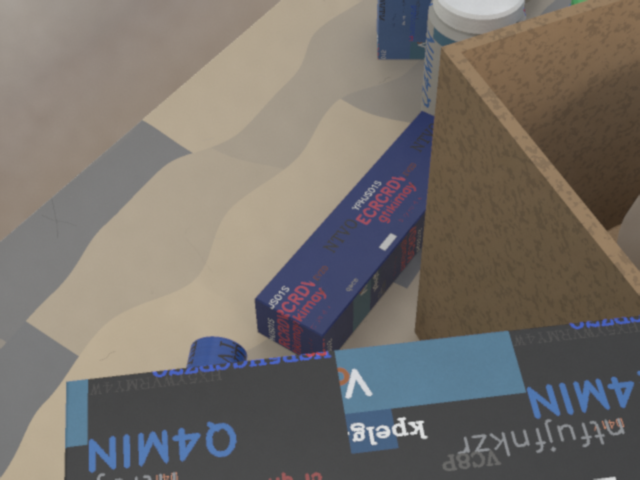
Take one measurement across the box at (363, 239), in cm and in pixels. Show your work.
Physical size ≈ 5.6 cm
Opposite edges: (332, 212), (400, 272)
Size in the image = sqrt((400 - 332)^2 + (272 - 212)^2) = 91 px
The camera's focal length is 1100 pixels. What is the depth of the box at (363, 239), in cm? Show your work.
Depth = focal length * physical size / size in the image = 1100 * 5.6 / 91 = 67.7 cm
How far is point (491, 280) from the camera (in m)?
0.523
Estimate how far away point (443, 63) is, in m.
0.491
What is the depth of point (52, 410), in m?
0.627
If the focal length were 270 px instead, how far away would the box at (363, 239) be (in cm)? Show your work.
Depth = focal length * physical size / size in the image = 270 * 5.6 / 91 = 16.6 cm
